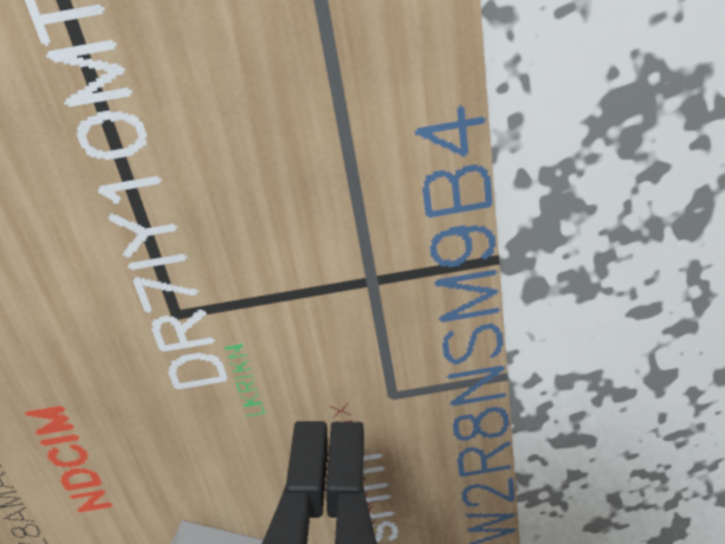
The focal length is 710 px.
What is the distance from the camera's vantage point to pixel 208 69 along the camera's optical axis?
0.141m

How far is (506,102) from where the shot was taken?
14.9 cm

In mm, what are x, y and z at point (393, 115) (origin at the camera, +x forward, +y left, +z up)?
(148, -6, 33)

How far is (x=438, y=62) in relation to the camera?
143 millimetres

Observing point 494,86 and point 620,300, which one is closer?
point 494,86

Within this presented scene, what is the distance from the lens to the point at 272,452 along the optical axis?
19.3 cm

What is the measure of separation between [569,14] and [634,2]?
0.043 feet

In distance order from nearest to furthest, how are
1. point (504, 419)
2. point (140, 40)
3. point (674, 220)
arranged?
1. point (140, 40)
2. point (674, 220)
3. point (504, 419)

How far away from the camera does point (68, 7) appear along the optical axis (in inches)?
5.26

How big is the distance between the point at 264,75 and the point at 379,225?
0.136 ft

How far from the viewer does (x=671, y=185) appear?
161 mm

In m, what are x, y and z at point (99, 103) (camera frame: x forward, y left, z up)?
(0.143, 0.053, 0.034)

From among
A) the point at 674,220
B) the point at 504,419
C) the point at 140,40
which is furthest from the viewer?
the point at 504,419

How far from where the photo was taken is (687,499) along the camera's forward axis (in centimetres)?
21.5

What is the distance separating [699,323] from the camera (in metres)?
0.182

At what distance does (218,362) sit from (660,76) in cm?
12.1

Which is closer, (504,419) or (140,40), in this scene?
(140,40)

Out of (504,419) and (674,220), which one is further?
(504,419)

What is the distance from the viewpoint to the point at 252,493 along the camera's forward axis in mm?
200

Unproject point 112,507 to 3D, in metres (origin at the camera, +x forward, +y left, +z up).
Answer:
(0.200, 0.070, -0.066)

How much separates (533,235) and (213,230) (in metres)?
0.074

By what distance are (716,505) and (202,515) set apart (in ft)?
0.509

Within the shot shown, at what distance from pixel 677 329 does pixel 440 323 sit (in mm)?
62
